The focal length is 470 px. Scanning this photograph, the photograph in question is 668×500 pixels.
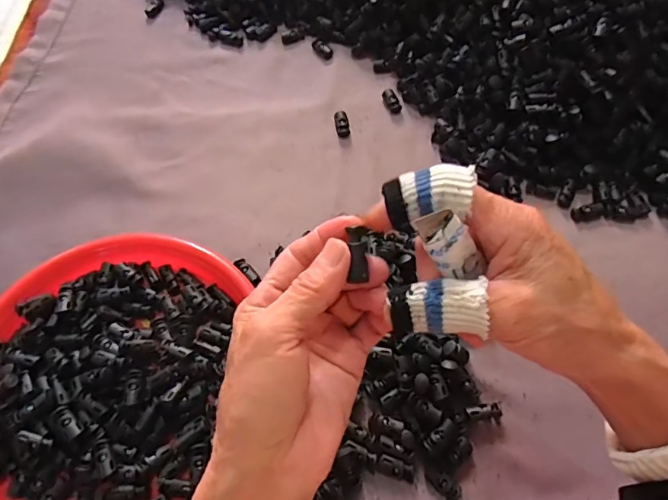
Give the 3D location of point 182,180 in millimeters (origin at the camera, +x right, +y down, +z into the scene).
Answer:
(-155, -71, 479)

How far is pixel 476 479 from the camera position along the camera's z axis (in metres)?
0.35

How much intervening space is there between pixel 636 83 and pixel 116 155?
51.5 centimetres

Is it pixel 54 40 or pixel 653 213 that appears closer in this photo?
pixel 653 213

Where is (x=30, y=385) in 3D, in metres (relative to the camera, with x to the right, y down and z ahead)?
(-0.241, 0.108, 0.372)

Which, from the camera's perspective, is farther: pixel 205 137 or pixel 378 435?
pixel 205 137

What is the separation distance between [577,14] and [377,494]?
0.46 m

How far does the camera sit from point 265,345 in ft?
0.66

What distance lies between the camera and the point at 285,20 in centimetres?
56.5

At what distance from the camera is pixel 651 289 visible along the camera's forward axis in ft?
1.36

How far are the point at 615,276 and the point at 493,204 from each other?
28.4 cm

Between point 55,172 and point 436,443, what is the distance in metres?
0.44

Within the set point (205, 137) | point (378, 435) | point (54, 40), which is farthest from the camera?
point (54, 40)

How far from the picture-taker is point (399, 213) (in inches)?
8.68

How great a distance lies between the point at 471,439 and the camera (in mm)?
364

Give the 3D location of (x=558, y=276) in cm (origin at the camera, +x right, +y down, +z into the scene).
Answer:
(9.7, 1.1, 20.3)

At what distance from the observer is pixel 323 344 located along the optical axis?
249 millimetres

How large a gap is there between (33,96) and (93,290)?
271 millimetres

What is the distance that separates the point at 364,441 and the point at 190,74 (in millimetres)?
437

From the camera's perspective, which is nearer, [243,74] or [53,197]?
[53,197]

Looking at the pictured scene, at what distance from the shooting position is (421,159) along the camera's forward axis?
0.48 m

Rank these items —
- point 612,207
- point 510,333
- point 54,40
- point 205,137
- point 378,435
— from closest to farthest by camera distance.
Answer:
point 510,333 → point 378,435 → point 612,207 → point 205,137 → point 54,40

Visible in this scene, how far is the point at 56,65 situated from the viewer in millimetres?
551
